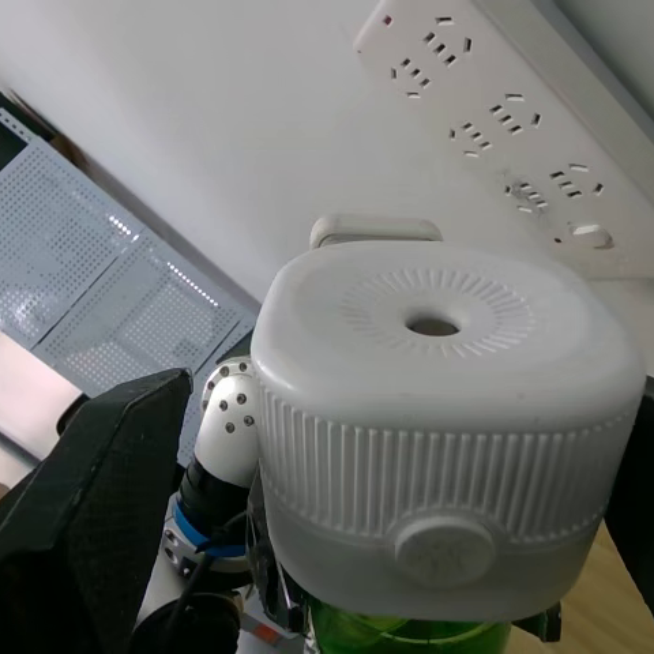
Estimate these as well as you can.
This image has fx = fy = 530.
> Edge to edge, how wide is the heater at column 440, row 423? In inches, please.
2.0
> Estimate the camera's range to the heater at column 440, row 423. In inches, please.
2.6
